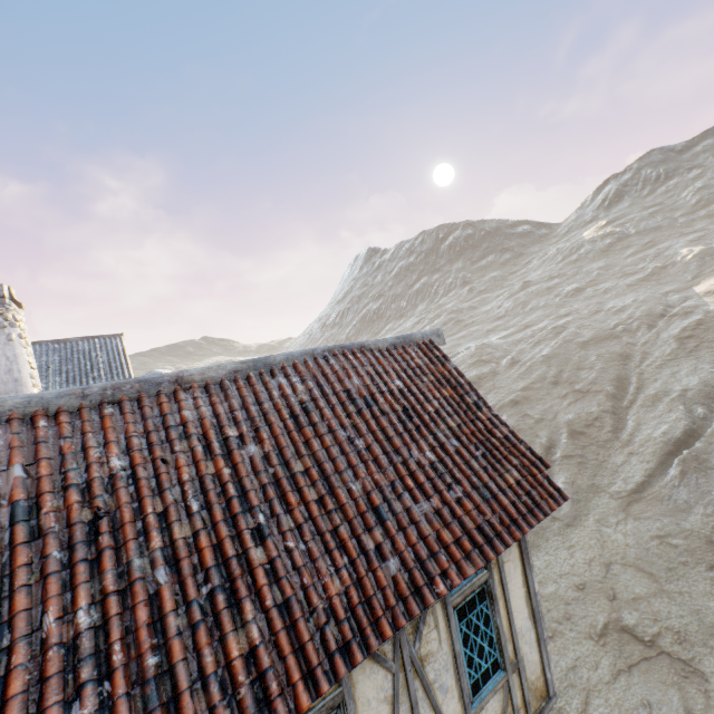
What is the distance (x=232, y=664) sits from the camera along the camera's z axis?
9.96ft

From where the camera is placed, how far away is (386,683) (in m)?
3.95

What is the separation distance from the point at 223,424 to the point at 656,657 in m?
19.8

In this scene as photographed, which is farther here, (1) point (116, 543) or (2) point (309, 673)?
(1) point (116, 543)

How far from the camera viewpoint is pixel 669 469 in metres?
21.2

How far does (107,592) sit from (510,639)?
5.27m

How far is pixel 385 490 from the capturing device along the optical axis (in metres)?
4.75

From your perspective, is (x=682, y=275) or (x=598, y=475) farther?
(x=682, y=275)

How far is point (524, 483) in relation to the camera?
5605mm

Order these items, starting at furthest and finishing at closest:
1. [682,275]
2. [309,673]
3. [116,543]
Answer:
[682,275] → [116,543] → [309,673]

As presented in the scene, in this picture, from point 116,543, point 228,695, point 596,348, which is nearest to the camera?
point 228,695

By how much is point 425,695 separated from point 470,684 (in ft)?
2.71

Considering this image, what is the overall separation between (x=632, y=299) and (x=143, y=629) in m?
52.0

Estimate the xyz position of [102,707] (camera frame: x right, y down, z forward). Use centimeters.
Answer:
(-191, 263, 268)

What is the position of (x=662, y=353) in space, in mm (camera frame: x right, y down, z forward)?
(25801, -330, 30188)

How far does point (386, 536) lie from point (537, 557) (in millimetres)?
20845

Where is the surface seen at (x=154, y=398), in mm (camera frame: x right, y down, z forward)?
(-2665, 551, 4699)

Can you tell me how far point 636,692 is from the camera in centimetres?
1339

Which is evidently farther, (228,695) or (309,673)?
(309,673)

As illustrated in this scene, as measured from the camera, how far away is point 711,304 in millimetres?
33156

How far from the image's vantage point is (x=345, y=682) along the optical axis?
11.9 ft

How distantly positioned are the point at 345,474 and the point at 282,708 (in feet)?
7.50

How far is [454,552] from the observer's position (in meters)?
4.39
